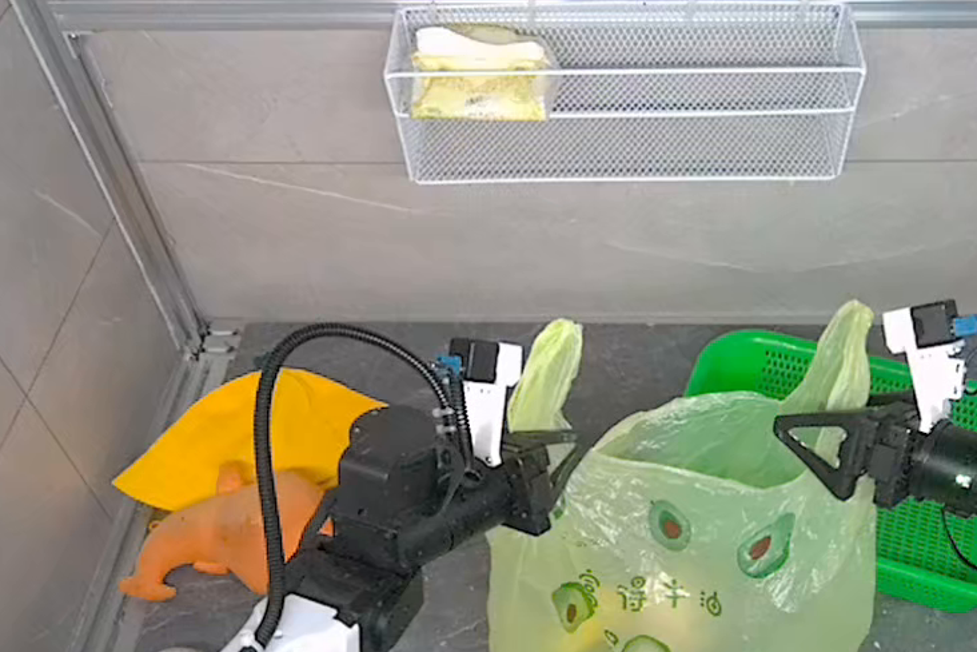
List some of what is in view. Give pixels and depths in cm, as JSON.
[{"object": "yellow packet in basket", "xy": [486, 83], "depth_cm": 88.4}]
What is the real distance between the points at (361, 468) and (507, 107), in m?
0.41
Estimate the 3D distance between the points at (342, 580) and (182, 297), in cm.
74.3
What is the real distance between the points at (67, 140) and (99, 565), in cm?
45.7
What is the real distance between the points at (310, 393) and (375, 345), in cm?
47.6
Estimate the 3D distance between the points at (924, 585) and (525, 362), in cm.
43.1
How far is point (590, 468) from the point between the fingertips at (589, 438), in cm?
2.5
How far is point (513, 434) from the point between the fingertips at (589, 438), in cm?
7.9
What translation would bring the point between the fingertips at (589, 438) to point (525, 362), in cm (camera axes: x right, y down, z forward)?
-4.6, -5.9, -7.2
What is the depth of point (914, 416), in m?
0.69
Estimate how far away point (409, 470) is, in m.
0.62
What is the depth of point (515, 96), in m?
0.87
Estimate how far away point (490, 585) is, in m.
0.80
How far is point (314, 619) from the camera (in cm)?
58.1
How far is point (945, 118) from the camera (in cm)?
104.2
